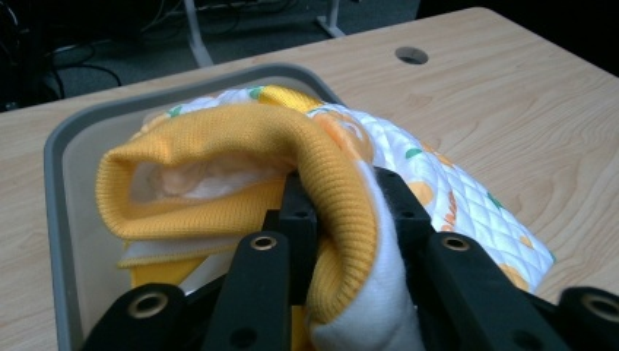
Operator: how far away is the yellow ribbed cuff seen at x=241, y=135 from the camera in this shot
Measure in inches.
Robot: ~3.8 in
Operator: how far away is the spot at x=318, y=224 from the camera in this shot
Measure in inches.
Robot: ~3.5 in
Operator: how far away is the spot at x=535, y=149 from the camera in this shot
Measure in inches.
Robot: ~13.9 in
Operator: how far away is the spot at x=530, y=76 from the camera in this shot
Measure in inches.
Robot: ~17.6 in
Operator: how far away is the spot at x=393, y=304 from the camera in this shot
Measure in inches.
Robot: ~2.8 in
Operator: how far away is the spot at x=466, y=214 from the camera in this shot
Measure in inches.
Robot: ~5.0 in
